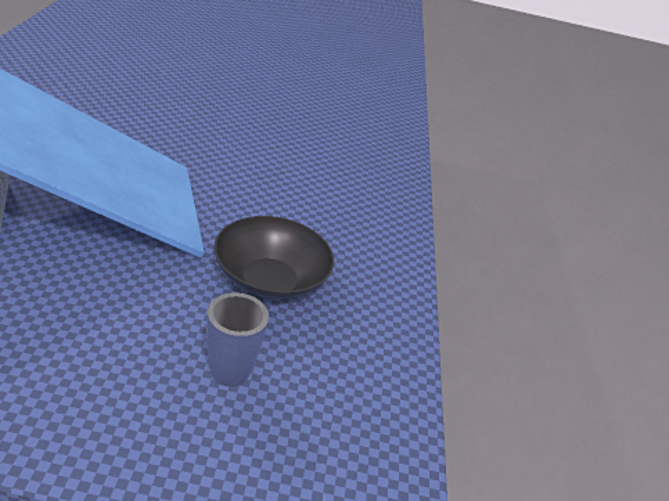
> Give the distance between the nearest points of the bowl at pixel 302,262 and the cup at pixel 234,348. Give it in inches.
2.0
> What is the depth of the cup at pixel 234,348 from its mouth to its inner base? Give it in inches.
2.4
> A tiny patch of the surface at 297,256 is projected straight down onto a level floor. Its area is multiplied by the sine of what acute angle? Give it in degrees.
53
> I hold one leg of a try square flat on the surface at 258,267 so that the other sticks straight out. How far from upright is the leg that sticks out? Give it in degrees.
1
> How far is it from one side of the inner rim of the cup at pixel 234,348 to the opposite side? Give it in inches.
1.5
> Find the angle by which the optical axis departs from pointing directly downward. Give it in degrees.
54
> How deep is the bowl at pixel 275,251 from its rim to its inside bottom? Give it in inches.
1.2
